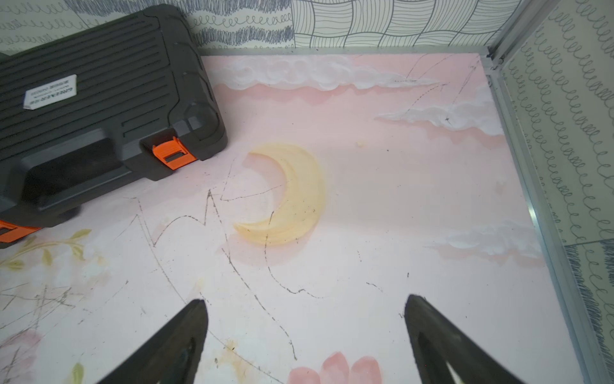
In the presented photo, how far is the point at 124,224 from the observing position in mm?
312

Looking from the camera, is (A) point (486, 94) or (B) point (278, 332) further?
(A) point (486, 94)

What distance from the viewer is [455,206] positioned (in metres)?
0.295

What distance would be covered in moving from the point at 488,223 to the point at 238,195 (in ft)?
1.130

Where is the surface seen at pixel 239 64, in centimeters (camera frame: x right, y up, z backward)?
(-12.5, 22.1, -41.4)

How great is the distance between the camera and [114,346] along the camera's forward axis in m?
0.258

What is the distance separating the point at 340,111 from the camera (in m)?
0.363

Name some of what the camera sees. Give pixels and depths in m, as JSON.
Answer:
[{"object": "table mat", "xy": [398, 199], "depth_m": 0.303}, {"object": "yellow crescent moon", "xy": [292, 192], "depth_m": 0.315}]

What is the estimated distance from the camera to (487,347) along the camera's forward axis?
0.781 feet

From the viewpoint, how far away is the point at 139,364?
6.1 centimetres

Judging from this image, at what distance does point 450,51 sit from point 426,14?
82 mm

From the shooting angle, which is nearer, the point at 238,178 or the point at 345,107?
the point at 238,178

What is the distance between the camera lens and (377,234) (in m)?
0.287

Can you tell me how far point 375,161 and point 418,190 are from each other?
0.071 m

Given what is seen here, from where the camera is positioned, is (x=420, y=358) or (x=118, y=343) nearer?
(x=420, y=358)

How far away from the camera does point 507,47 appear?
397 millimetres

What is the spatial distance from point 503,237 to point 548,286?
0.064 meters

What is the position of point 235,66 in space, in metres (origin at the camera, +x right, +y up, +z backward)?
(-0.131, 0.217, -0.412)
